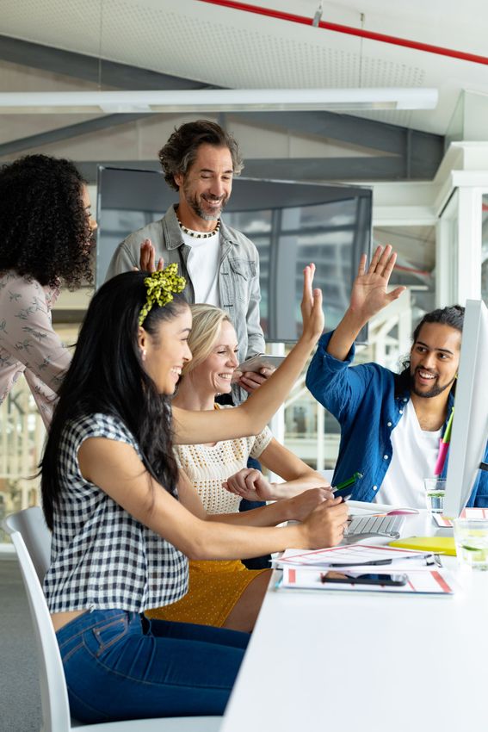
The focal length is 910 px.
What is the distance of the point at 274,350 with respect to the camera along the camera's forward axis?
5477 millimetres

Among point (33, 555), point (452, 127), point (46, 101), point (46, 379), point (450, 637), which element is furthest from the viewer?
point (452, 127)

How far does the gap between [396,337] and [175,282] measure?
4.14 m

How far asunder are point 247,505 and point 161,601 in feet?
3.61

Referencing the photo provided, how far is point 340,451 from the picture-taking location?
278 cm

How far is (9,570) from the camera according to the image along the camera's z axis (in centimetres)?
531

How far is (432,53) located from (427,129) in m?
1.07

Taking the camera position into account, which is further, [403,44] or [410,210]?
[410,210]

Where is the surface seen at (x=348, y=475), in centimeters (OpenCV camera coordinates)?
(30, 32, 263)

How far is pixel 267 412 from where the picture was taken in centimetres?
202

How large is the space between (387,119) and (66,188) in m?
3.58

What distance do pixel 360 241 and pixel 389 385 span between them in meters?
2.47

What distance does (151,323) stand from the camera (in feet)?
5.40

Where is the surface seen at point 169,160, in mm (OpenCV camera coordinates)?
(-255, -708, 3129)

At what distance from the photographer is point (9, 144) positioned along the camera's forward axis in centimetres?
579

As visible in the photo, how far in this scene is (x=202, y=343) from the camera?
8.06 ft

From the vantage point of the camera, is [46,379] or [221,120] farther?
[221,120]

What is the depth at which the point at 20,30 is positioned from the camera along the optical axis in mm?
5641

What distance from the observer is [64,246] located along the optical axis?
7.79 feet

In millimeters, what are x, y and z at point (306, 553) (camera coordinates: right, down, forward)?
(106, 315, 1525)

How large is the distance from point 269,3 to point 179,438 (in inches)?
125

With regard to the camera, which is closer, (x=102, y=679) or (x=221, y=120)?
(x=102, y=679)

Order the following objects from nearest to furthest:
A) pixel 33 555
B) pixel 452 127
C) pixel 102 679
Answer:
pixel 102 679 < pixel 33 555 < pixel 452 127
